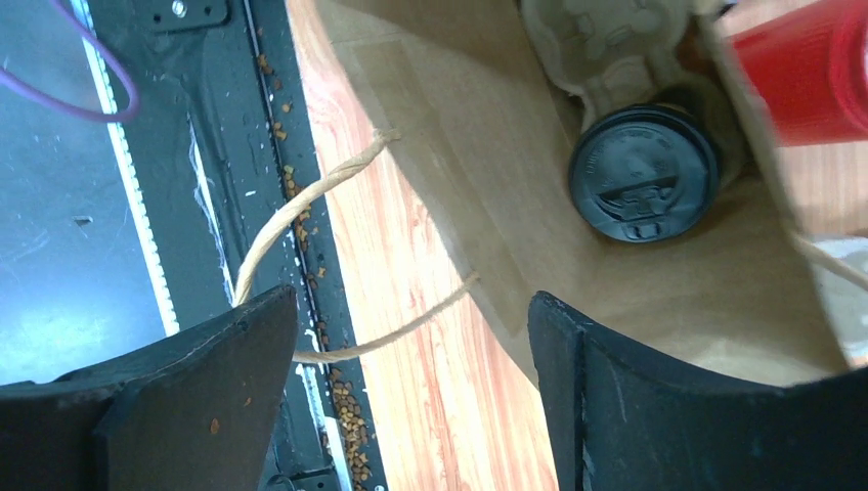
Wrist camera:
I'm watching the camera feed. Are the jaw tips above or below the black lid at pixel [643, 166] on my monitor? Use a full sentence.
In the frame, the jaw tips are below the black lid at pixel [643, 166].

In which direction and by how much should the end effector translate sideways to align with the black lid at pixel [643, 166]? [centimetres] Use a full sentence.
Relative to the jaws, the side-to-side position of the black lid at pixel [643, 166] is 14.0 cm to the right.

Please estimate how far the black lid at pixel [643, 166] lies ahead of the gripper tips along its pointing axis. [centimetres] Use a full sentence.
The axial distance from the jaws to the black lid at pixel [643, 166] is 13.3 cm.

